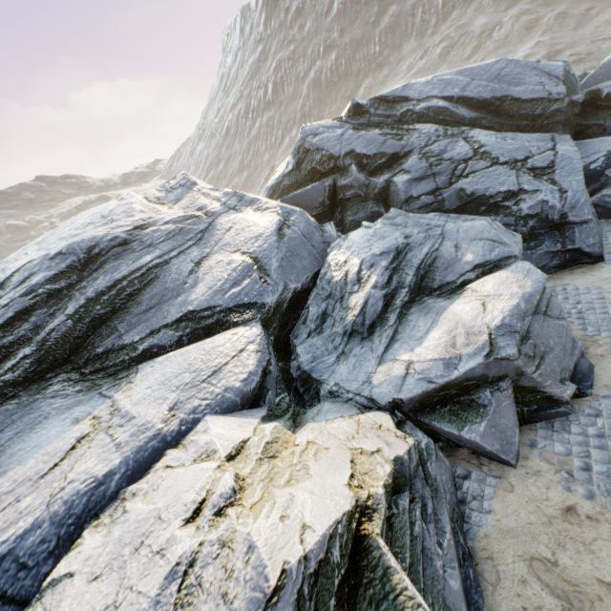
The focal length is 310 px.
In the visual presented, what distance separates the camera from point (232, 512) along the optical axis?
3.14m

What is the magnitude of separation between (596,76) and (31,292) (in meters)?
27.7

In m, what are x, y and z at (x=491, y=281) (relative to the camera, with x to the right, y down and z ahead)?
(4.24, -0.56, 6.97)

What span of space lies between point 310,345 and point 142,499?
4.94 metres

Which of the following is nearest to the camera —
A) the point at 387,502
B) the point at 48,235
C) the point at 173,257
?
the point at 387,502

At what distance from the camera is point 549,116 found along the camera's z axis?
12.3 m

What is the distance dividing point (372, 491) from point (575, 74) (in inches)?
865

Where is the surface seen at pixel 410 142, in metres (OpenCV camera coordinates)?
(4.38, -6.76, 12.68)

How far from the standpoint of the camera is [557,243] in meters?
9.91

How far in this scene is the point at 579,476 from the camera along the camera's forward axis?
5160 millimetres

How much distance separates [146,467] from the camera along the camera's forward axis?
4.82m

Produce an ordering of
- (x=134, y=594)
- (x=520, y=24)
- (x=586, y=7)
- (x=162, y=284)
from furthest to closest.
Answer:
(x=520, y=24)
(x=586, y=7)
(x=162, y=284)
(x=134, y=594)

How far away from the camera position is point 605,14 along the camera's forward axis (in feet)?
120

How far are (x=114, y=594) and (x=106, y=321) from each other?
7.31 metres

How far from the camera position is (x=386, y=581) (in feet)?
9.48

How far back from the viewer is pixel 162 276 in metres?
9.29

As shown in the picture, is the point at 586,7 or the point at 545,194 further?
the point at 586,7

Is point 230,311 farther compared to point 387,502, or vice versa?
point 230,311

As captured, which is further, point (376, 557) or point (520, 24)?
point (520, 24)

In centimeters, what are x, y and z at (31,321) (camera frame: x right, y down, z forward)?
(-767, 44, 857)

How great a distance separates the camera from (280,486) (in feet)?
12.1

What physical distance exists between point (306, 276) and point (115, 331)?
5.54m

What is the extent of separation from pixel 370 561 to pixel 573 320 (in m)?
8.46
